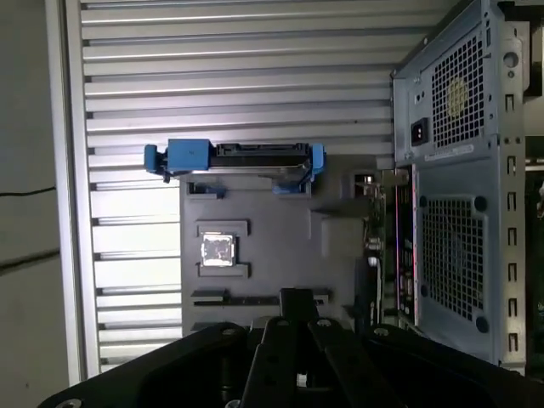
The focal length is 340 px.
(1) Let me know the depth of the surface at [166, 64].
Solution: Roughly 37.0 centimeters
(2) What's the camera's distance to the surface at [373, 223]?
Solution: Roughly 31.0 centimeters
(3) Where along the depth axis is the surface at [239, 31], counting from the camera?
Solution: Roughly 37.0 centimeters
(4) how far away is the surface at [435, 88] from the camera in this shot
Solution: Roughly 30.0 centimeters
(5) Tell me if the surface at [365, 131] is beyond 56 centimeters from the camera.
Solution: No
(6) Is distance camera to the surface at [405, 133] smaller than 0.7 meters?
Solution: Yes
